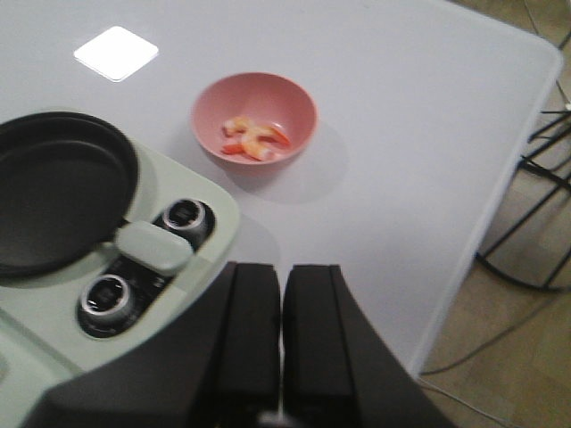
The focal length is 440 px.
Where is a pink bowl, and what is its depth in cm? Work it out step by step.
Location: (264, 97)
Edges: (191, 119), (317, 119)
Apparent size = 317 - 191 = 126 px
Physical size ~ 13.2 cm
Distance = focal length * physical size / apparent size = 440 * 13.2 / 126 = 46.1 cm
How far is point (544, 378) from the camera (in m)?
1.144
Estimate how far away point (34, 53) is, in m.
0.583
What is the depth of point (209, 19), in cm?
64.3
